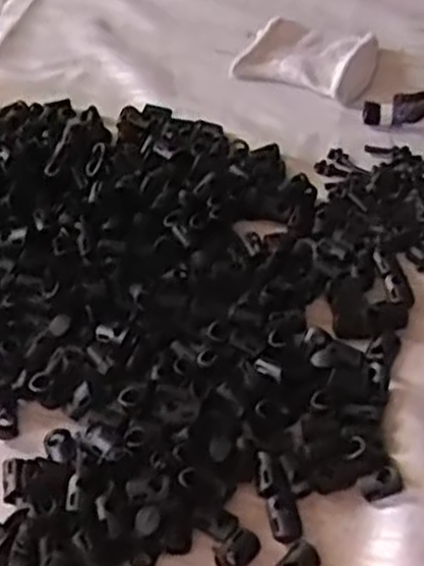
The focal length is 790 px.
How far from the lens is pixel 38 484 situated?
368 mm

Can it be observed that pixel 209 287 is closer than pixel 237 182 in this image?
Yes

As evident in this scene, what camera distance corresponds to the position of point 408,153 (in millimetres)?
499

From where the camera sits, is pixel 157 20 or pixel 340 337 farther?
pixel 157 20

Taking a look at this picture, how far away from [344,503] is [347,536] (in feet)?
0.051

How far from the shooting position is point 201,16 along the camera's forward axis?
2.036 ft

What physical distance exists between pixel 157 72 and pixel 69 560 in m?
0.357

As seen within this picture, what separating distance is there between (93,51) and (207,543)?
0.381 m

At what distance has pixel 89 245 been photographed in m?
0.444

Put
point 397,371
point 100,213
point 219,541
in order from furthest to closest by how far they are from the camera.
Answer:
point 100,213 → point 397,371 → point 219,541

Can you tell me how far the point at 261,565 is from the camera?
35.8 centimetres

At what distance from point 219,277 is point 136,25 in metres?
0.278

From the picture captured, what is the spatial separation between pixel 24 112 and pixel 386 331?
0.273 metres

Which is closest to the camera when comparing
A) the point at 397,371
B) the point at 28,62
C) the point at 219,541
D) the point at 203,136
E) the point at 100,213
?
the point at 219,541

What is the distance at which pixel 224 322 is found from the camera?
0.427m

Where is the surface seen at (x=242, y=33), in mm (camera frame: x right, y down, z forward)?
(23, -192, 596)

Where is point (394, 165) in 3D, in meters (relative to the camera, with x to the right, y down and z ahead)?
(0.114, -0.074, 0.496)

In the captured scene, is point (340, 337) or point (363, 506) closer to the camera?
point (363, 506)

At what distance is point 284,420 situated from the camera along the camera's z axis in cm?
39.0

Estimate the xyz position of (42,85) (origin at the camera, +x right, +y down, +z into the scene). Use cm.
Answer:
(-12.4, -14.4, 56.8)

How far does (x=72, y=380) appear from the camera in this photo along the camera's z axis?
0.403 meters

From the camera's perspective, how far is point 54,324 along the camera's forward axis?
1.394ft
